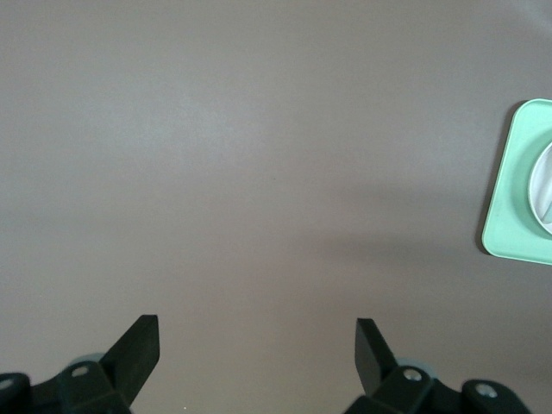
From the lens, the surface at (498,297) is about 0.595 meters away.
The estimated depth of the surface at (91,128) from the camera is 0.575 meters.
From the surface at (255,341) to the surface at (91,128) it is 0.481 meters.
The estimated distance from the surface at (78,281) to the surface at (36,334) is 0.142 meters.
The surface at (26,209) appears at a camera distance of 0.601 meters.
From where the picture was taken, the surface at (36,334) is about 0.638 meters away.
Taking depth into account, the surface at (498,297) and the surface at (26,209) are 0.868 meters apart.
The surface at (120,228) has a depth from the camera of 0.601 meters.
